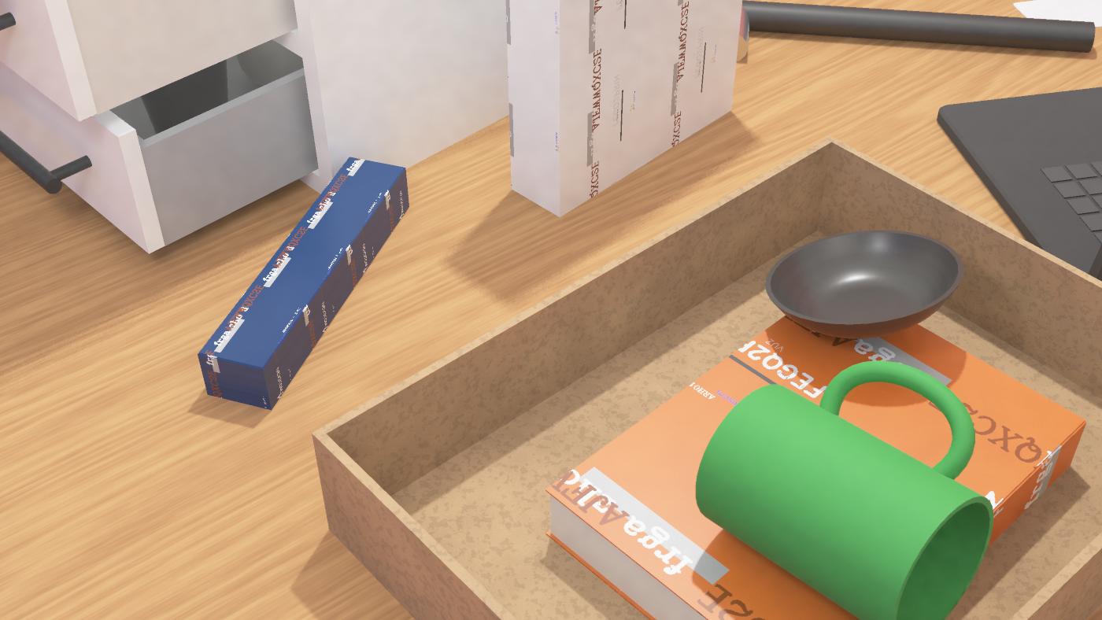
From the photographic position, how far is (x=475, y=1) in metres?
0.930

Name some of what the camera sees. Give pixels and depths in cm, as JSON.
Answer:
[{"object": "bowl", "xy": [865, 282], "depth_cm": 79.3}, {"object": "hammer", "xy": [913, 27], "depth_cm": 107.7}]

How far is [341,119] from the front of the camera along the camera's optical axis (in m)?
0.893

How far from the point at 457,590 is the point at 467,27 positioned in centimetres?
46.9

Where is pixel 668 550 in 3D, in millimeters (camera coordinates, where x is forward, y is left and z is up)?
(650, -58, -118)

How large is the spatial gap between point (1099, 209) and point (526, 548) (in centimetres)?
47.9

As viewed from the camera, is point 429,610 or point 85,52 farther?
point 85,52

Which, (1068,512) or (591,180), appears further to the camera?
(591,180)

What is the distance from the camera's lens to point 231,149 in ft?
2.856

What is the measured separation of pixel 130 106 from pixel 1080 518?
71.4cm

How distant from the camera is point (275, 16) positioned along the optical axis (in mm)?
844

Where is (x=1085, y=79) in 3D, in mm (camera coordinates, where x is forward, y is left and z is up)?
(1049, -424, 183)

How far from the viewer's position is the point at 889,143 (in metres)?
0.984

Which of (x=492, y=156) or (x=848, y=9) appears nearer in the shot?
(x=492, y=156)

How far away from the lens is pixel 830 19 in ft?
3.555

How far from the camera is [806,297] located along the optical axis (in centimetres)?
78.6

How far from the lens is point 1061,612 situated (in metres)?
0.616

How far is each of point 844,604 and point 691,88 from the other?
478 mm
